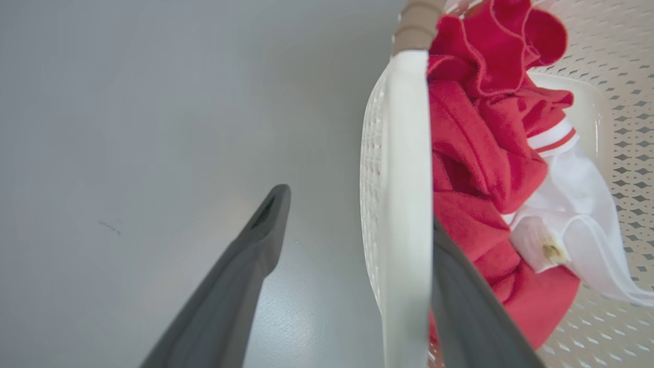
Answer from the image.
1. Depth of the point at (156, 56) minus depth of the point at (610, 100)?
5.1 cm
2. What's the distance from my viewpoint to the point at (124, 115)?
26.5 cm
3. Range to the point at (71, 202)?
26.9 cm
4. From this vantage point, how far off is the point at (111, 24)?
25.6 cm
5. Please report the distance between the lens and the point at (98, 48).
25.7 cm
6. Tell me the distance from the camera to the point at (92, 23).
25.4 cm
7. Measure the point at (71, 202) to the point at (98, 48), straight line.
15.7 cm
